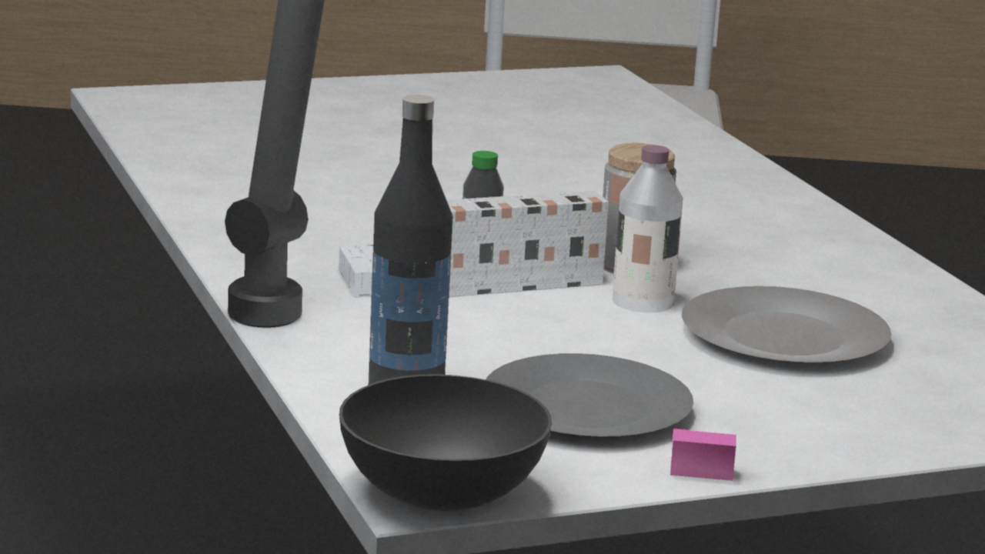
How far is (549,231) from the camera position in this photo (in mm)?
2445

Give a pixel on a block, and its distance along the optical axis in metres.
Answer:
[703, 455], 2.011 metres

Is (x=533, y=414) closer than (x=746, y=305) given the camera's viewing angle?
Yes

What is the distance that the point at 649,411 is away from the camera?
84.49 inches

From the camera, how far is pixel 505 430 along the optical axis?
6.588 ft

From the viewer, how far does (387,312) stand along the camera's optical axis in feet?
6.91

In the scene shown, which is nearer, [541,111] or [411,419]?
[411,419]

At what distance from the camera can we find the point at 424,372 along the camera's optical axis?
212.5cm

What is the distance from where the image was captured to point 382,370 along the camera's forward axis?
2.13 metres

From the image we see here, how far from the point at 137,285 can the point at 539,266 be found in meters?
1.88

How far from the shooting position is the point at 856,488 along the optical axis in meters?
2.04

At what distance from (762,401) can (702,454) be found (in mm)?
206

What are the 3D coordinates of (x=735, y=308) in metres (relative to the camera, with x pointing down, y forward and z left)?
(0.034, 2.422, -0.268)

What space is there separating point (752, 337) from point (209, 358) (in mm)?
1702

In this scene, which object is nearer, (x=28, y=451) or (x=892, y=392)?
(x=892, y=392)

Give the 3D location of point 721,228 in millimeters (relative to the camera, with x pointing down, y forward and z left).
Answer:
(-59, 2706, -282)

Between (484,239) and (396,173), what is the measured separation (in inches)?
13.82

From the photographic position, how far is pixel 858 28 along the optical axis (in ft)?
16.83
